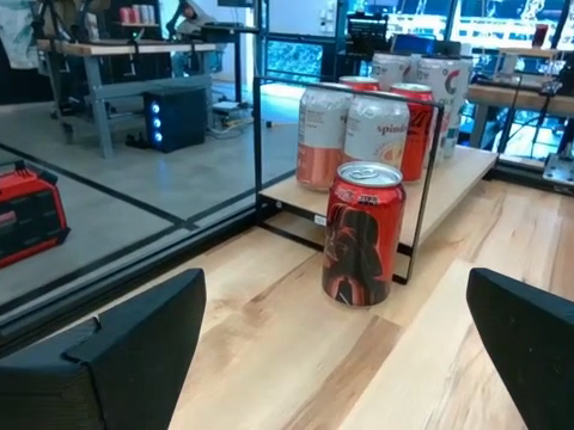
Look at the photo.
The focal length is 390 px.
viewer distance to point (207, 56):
3694mm.
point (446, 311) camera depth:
344mm.
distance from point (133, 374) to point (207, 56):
3999mm.
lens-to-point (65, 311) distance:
319mm.
